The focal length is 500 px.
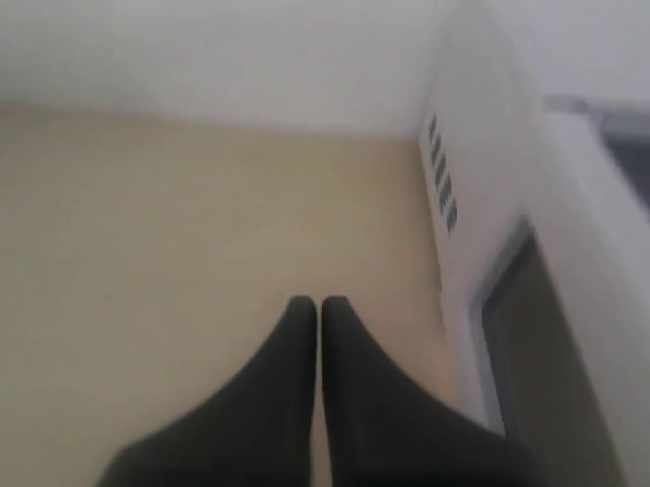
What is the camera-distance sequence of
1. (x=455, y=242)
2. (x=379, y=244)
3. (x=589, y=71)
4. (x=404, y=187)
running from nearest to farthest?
(x=589, y=71) → (x=455, y=242) → (x=379, y=244) → (x=404, y=187)

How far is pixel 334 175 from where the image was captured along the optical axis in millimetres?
650

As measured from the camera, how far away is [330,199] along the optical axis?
61.4cm

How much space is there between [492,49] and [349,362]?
1.353 ft

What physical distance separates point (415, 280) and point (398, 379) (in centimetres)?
46.4

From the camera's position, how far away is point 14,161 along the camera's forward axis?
619 mm

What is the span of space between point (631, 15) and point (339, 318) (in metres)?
0.463

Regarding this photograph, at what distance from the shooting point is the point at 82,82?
0.657m

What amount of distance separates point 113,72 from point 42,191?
0.175 metres

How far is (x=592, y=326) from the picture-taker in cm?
24.6

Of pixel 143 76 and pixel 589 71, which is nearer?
pixel 589 71

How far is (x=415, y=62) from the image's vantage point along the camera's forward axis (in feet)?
2.014

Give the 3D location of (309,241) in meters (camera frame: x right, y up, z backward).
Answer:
(-0.016, -0.024, -0.559)

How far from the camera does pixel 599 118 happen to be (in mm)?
305

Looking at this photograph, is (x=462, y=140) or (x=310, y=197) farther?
(x=310, y=197)

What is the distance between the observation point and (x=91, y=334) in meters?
0.458

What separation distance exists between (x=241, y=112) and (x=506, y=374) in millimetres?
477

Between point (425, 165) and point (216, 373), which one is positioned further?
point (425, 165)

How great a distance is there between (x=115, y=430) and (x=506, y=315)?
1.040ft

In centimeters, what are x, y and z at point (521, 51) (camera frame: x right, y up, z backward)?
(14.6, 12.5, -37.2)

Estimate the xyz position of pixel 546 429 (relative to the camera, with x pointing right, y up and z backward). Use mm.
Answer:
(135, -126, -305)

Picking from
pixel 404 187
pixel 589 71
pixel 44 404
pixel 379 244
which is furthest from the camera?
pixel 404 187

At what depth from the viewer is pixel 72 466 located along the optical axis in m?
0.379
